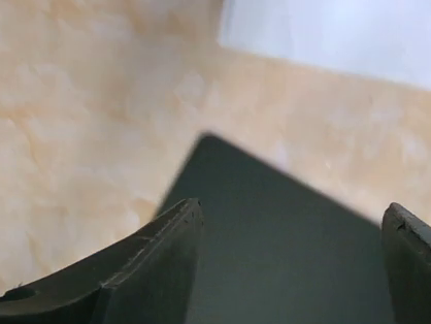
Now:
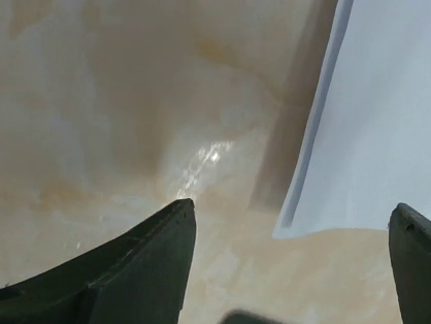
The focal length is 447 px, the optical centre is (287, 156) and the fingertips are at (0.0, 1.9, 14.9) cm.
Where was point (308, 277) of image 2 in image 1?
[271, 109]
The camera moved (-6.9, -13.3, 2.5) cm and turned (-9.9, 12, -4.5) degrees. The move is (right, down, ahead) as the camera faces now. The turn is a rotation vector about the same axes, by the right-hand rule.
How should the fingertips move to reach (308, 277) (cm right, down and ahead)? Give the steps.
Match in image 1: (271, 109)
Lens distortion: small
Without the rotation = (271, 109) rotated by (9.9, -12, 4.5) degrees = (180, 21)
Disparity in y = 21 - 277 = -256 px
Pixels from centre = 21 - 156 = -135 px
Depth = (focal length · move down - pixels from centre · move ahead) / disparity = (447 · (-13.3) - (-135) · 2.5) / (-256) = (-5945.1 - (-337.5)) / (-256) = -5607.6 / (-256) = 21.9 cm
Right of the camera = (x - centre x) · depth / focal length = (308 - 287) · 21.9 / 447 = 1.0 cm
Down from the camera = (y - centre y) · depth / focal length = (277 - 156) · 21.9 / 447 = 5.9 cm
Offset = (right, down, depth) - fingertips = (1.0, 5.9, 21.9) - (0.0, 1.9, 14.9) = (1.0, 4.0, 7.0) cm
Between the fingers? no
